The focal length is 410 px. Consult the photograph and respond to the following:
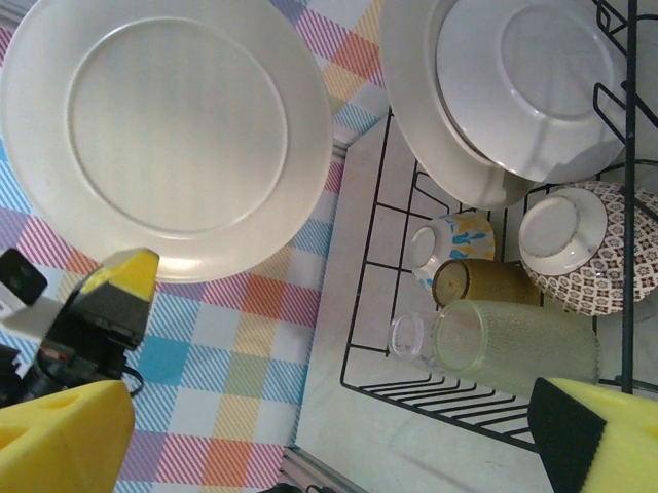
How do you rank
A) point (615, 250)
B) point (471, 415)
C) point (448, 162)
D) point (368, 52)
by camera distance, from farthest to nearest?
point (368, 52) → point (471, 415) → point (448, 162) → point (615, 250)

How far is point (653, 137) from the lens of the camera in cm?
35.0

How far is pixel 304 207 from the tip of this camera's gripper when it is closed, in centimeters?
28.6

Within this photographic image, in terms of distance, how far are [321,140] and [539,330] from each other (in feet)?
0.77

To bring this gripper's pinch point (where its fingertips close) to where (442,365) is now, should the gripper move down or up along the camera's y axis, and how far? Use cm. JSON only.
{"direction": "down", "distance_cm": 5.7}

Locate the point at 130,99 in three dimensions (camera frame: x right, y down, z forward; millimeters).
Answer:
(-156, -119, 321)

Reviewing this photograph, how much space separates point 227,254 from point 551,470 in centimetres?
31.4

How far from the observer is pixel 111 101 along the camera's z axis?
0.32 metres

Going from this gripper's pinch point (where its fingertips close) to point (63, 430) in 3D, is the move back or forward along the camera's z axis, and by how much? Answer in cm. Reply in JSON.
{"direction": "back", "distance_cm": 2.2}

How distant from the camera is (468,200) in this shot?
14.40 inches

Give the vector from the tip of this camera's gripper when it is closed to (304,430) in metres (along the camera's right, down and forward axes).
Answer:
(-0.041, 0.334, 0.719)

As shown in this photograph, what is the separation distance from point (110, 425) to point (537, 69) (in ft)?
1.32

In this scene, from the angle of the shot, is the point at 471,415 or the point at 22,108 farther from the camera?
the point at 471,415

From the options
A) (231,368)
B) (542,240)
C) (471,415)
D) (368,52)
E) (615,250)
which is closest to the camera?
(615,250)

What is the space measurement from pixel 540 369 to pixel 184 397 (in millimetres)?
709

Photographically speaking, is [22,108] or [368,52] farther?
[368,52]

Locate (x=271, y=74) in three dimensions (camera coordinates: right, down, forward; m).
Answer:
(-0.044, -0.147, 0.341)

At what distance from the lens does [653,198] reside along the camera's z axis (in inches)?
12.28

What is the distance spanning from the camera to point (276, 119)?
35.0 centimetres

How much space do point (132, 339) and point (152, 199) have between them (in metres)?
0.12

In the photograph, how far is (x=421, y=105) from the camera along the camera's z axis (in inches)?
13.22

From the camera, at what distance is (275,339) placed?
2.983 ft

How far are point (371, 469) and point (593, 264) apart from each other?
0.44 meters

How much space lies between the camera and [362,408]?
64.8 centimetres

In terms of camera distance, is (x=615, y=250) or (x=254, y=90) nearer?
(x=615, y=250)

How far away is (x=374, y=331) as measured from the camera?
67.9cm

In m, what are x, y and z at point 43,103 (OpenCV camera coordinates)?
(-0.215, -0.111, 0.307)
